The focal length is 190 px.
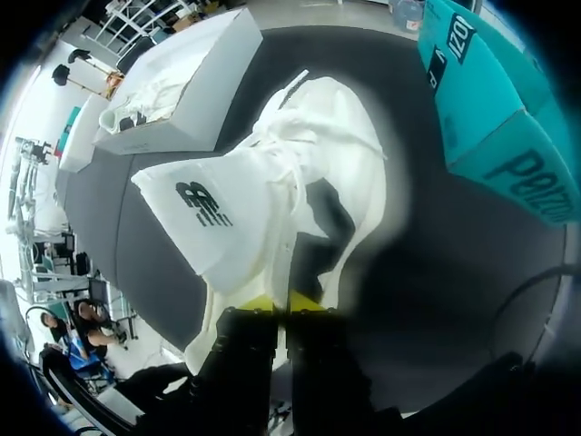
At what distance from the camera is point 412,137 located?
190 mm

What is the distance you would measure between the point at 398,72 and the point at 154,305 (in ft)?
1.954

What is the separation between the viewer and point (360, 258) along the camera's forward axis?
19.9 cm

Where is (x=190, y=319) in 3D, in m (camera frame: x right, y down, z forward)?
(-0.154, 0.163, 0.254)

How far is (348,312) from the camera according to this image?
19.6 cm

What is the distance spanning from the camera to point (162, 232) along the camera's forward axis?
281mm

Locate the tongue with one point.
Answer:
(213,222)

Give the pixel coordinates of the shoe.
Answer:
[354, 136]

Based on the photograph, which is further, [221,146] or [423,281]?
[221,146]

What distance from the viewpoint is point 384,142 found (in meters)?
0.200

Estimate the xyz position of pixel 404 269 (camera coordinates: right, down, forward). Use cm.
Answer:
(13.7, 5.7, 18.3)

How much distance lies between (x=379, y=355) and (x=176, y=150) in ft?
1.428

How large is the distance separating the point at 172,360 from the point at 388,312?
194.9 centimetres

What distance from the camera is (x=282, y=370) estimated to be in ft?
0.684

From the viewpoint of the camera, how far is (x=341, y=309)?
19.9 cm

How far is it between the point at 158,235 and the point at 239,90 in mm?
286

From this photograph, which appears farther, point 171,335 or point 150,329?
point 150,329

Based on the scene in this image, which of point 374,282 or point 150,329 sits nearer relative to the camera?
point 374,282

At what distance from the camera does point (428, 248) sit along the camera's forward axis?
0.177 meters
